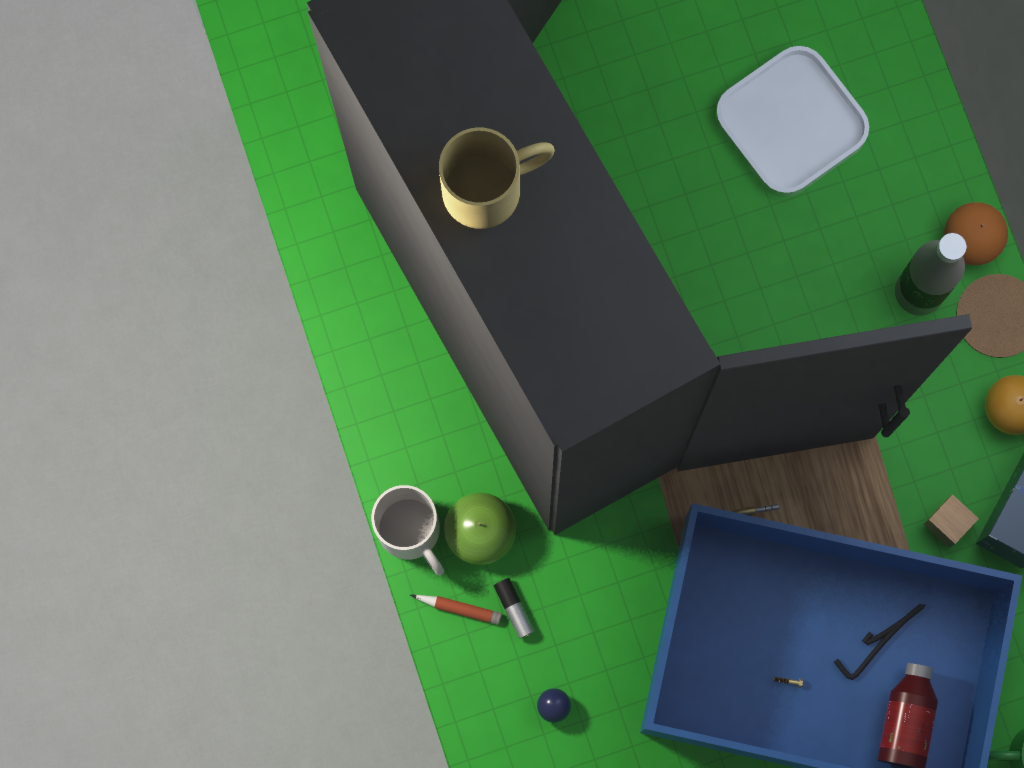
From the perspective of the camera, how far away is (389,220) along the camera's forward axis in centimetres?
268.2

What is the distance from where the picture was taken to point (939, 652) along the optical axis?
282.5 cm

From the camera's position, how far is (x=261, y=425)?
367.6 centimetres

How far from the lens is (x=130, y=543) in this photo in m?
3.645

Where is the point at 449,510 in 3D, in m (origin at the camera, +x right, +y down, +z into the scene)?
(-0.073, 0.147, 2.815)

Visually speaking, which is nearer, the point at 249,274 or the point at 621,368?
the point at 621,368

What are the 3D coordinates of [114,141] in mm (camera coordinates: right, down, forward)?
(-619, -377, 3757)

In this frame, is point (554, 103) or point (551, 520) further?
point (551, 520)

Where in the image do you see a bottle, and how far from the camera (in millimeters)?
[909,719], 2757 millimeters

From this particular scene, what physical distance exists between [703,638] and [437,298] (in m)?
0.541

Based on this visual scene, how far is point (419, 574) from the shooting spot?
9.348ft

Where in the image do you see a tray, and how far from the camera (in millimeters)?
(792, 121), 2942 millimeters

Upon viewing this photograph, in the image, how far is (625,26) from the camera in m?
2.968

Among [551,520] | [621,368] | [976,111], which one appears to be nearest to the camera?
[621,368]

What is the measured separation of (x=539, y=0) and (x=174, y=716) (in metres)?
1.325

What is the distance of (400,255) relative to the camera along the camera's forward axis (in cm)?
280.3

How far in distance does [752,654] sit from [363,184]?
0.711 m

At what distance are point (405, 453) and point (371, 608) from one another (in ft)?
2.613

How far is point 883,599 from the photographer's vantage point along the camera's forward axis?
283.7 centimetres
